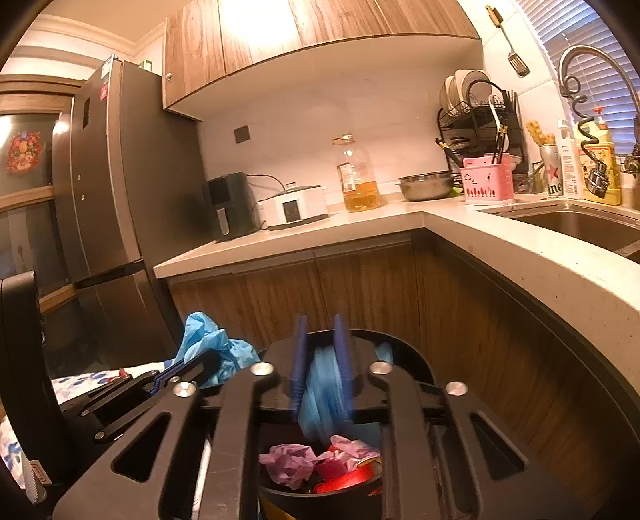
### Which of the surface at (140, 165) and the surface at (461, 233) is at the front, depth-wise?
Going with the surface at (461, 233).

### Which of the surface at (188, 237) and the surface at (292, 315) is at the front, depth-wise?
Going with the surface at (292, 315).

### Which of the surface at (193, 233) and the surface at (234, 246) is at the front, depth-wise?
Going with the surface at (234, 246).

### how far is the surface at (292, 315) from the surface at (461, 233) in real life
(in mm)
Around 582 millimetres.

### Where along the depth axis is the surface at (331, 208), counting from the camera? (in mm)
I'd say 1197 millimetres.

